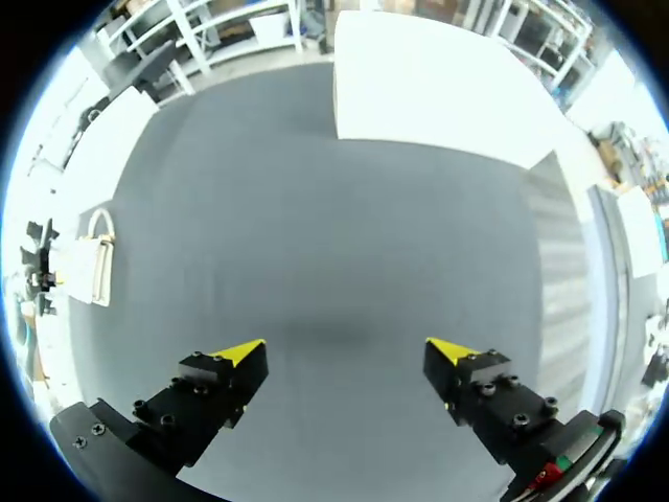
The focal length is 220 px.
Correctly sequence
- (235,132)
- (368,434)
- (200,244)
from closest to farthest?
1. (368,434)
2. (200,244)
3. (235,132)

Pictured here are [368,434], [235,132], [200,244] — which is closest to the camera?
[368,434]

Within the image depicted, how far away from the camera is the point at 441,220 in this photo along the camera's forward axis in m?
0.28

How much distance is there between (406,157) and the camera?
0.30 metres

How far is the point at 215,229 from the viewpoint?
27.5cm

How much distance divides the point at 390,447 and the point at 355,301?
0.21m

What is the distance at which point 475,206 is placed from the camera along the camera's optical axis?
0.917 ft

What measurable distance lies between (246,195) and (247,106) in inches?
8.98

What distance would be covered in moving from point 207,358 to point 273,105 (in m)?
0.43

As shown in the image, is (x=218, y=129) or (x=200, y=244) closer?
(x=200, y=244)

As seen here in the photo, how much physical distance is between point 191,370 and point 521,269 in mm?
381

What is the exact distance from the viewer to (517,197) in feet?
0.93

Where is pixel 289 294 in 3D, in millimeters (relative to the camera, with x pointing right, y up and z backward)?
(-67, -41, -255)

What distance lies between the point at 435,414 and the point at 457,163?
36.6 centimetres

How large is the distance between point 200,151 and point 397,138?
1.157ft

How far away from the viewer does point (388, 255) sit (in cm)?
26.5

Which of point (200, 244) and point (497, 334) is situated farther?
point (200, 244)

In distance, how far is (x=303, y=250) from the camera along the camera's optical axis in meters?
0.27

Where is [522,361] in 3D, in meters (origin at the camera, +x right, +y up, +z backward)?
(0.265, -0.152, -0.227)

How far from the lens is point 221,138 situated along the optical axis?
0.32 metres

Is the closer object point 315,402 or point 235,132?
point 315,402

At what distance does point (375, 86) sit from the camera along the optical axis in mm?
207

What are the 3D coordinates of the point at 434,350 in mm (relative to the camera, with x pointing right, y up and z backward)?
(43, -45, -96)
